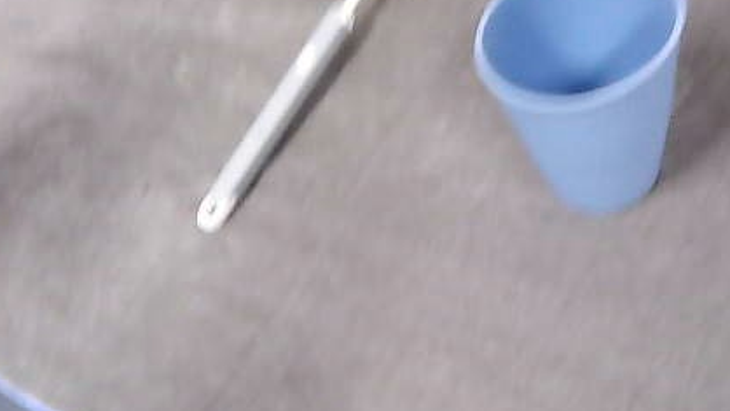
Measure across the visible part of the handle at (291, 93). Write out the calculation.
True size ≈ 16.6 cm
Endpoints: (203, 228), (347, 9)
Apparent size = √((347 - 203)² + (228 - 9)²) = 262 px
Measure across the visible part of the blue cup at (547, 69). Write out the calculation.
True size ≈ 8.1 cm
Endpoints: (475, 58), (672, 89)
Apparent size = √((672 - 475)² + (89 - 58)²) = 199 px
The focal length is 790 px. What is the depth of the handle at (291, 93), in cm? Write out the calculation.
Depth = focal length × true size / apparent size = 790 × 16.6 / 262 = 50.1 cm
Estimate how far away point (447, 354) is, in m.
0.397
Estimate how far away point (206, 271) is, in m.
0.473
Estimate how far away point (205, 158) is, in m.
0.513
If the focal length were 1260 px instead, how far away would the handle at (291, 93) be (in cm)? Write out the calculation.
Depth = focal length × true size / apparent size = 1260 × 16.6 / 262 = 79.8 cm
